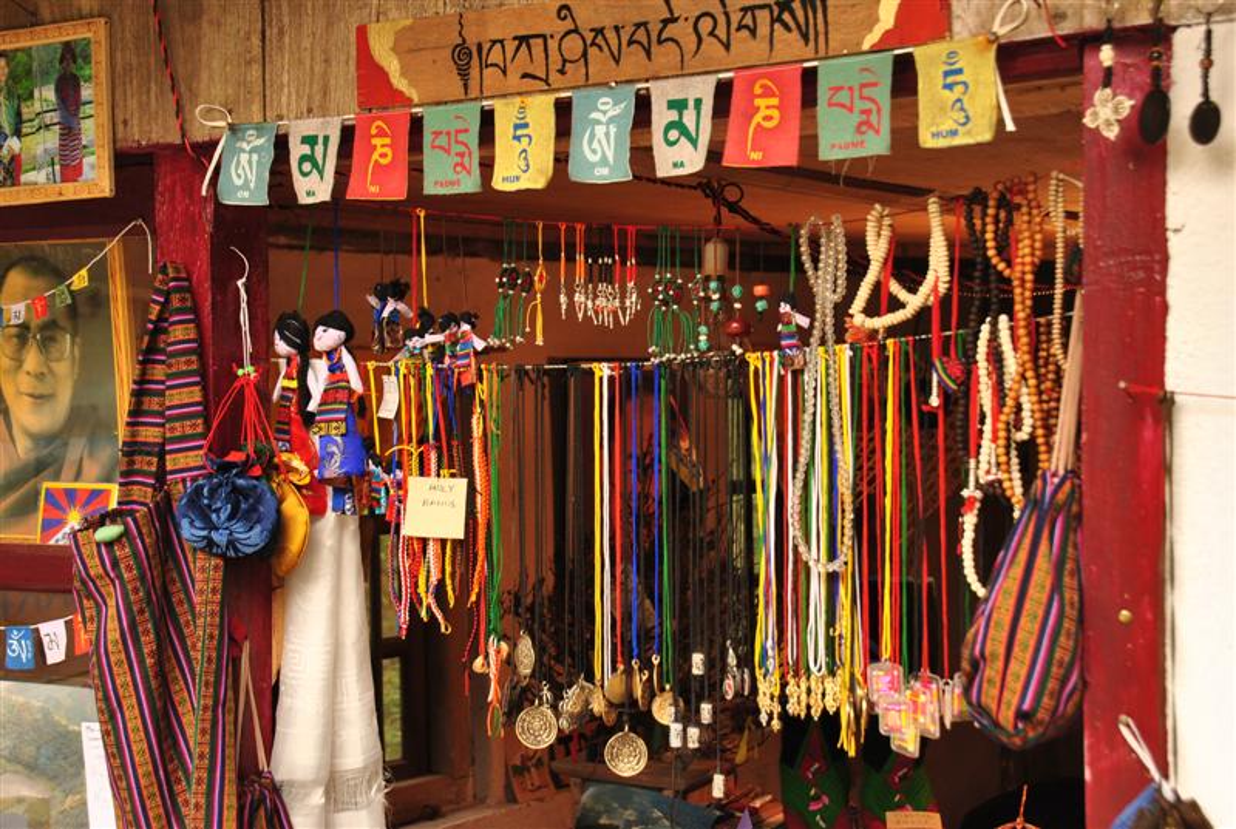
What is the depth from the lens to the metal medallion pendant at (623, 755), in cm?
321.3
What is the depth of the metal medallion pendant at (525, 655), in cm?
326.6
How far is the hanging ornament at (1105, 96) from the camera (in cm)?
223.4
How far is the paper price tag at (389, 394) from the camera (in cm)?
327.1
